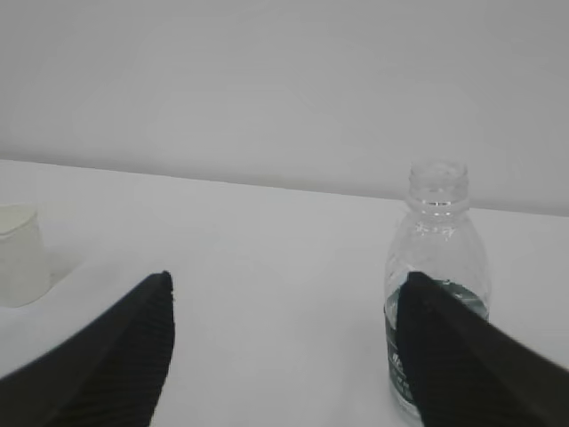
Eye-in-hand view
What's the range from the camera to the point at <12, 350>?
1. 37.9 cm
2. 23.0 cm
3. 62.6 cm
1
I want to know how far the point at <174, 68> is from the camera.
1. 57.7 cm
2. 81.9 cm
1
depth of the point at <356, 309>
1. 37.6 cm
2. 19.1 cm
1
